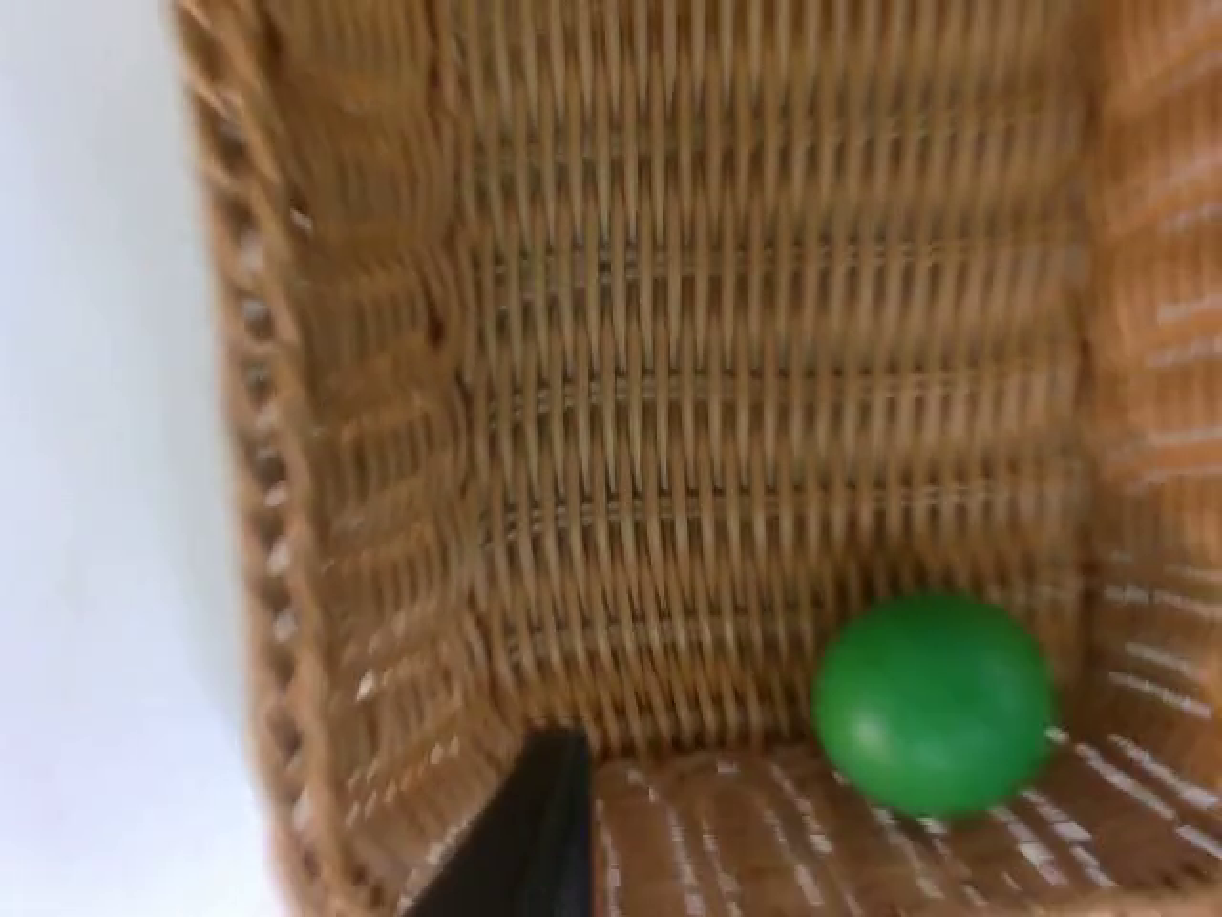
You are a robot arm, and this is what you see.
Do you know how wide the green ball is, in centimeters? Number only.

4.3

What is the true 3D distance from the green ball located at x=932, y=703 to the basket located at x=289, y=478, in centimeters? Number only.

11.7

